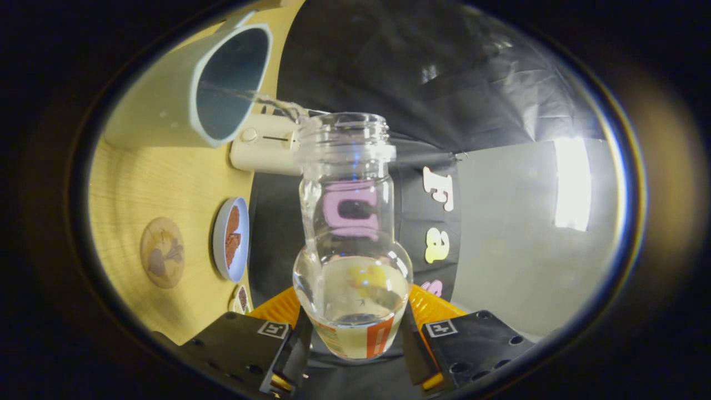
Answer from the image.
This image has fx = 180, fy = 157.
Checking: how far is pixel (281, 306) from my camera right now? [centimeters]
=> Pixel (281, 306) sits about 9.2 cm away.
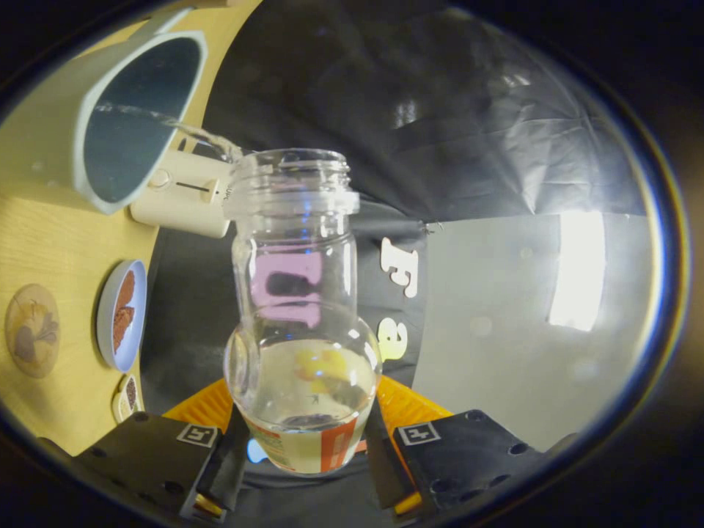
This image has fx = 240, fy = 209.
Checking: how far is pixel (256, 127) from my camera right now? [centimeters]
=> Pixel (256, 127) sits about 71.7 cm away.
